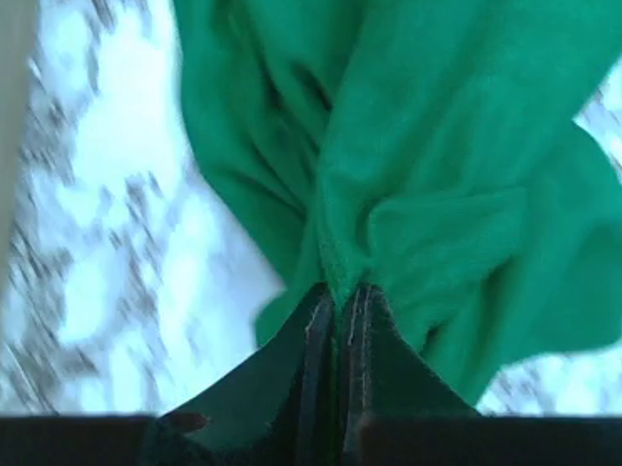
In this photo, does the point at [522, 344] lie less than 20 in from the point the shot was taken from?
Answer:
yes
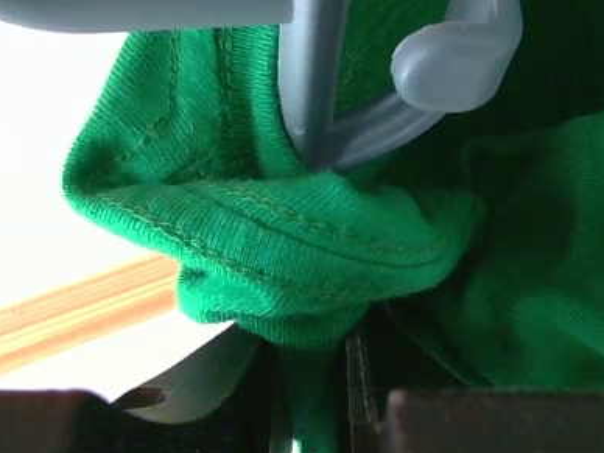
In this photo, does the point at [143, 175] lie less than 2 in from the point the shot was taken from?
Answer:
no
